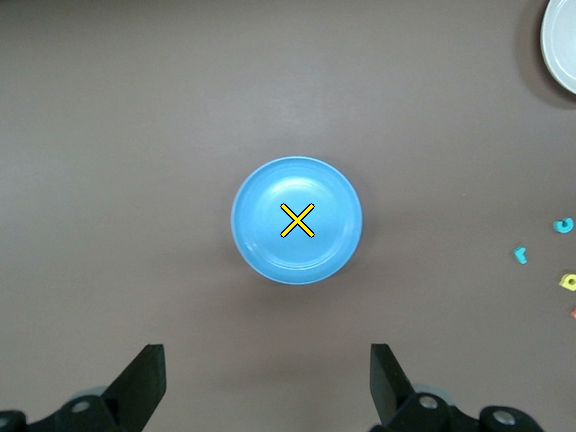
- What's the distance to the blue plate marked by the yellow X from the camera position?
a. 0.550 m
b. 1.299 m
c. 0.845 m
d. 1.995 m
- a
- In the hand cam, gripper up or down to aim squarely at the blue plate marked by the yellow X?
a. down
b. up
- b
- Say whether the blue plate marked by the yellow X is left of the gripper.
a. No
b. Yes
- a
